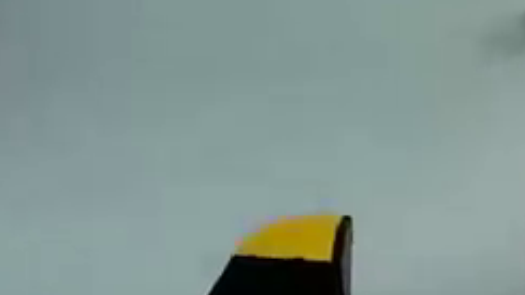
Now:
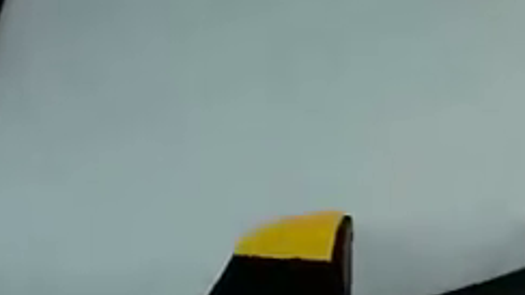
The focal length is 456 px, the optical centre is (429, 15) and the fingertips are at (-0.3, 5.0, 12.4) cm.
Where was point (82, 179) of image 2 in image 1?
[42, 241]
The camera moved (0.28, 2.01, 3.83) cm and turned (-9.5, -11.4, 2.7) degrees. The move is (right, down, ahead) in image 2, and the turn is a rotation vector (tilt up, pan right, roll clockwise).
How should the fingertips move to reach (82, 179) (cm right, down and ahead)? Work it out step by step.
Same point in image 1: (42, 241)
Lens distortion: too large to triangulate
Estimated depth ≈ 14.2 cm
Right of the camera ≈ -14.7 cm
Down from the camera ≈ 6.9 cm
From the fingertips = (right, down, depth) − fingertips = (-14.7, 6.9, 14.2) − (-0.3, 5.0, 12.4) = (-14.4, 1.9, 1.8) cm
Between the fingers? no
